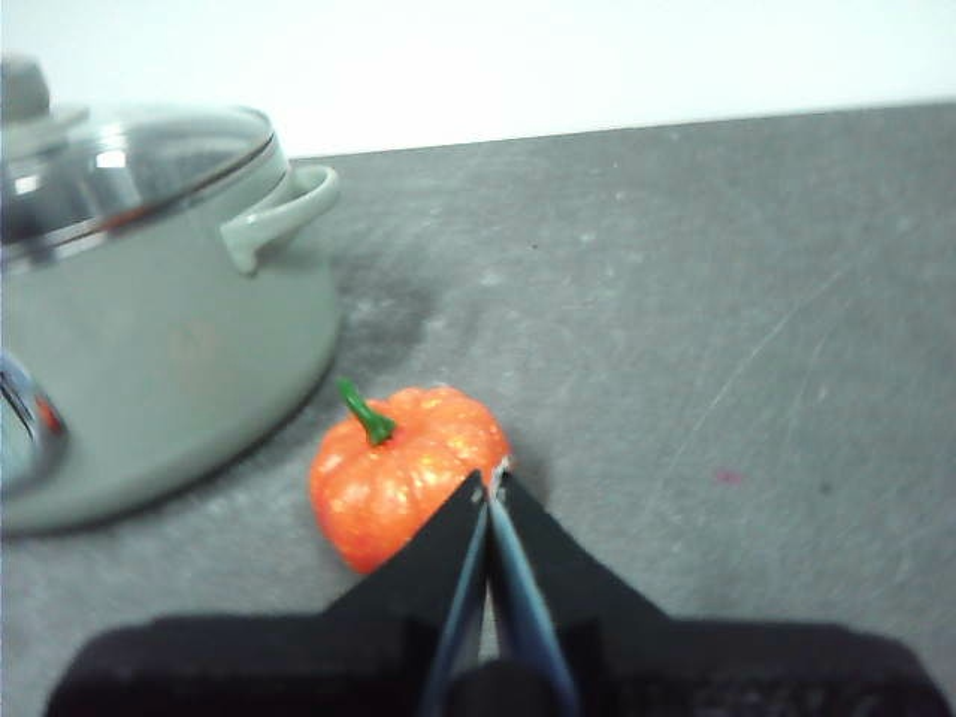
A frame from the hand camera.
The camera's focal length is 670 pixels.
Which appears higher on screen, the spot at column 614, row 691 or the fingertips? the fingertips
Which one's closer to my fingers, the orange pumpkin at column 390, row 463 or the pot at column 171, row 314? orange pumpkin
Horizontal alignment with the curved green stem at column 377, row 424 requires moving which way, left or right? left
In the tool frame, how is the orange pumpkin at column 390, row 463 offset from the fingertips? left 3.7 cm; down 5.7 cm; forward 10.7 cm
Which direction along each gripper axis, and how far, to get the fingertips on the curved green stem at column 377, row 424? left 4.4 cm; down 4.8 cm; forward 12.0 cm
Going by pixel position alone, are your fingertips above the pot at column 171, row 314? no
